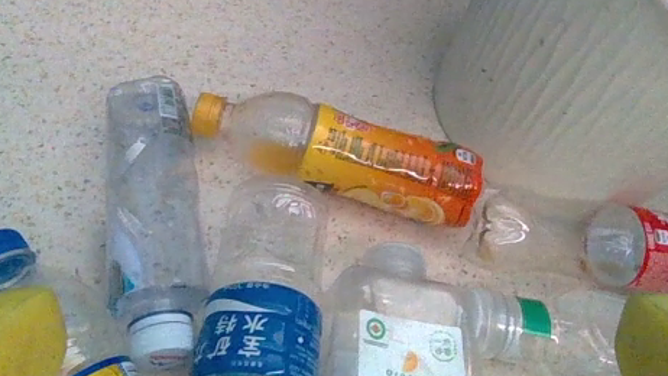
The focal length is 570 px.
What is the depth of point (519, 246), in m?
0.378
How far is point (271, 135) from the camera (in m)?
0.381
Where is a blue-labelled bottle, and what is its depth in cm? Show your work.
Position in the image: (259, 342)
Edges: (203, 317), (320, 323)
Size in pixels = √((320 - 203)² + (323 - 317)²) = 117 px
True size ≈ 6.0 cm
Depth = focal length × true size / size in pixels = 570 × 6.0 / 117 = 29.2 cm
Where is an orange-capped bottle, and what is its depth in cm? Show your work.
Position in the image: (425, 180)
Edges: (195, 106), (479, 196)
Size in pixels = √((479 - 195)² + (196 - 106)²) = 298 px
True size ≈ 20.3 cm
Depth = focal length × true size / size in pixels = 570 × 20.3 / 298 = 38.8 cm
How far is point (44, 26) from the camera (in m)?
0.453
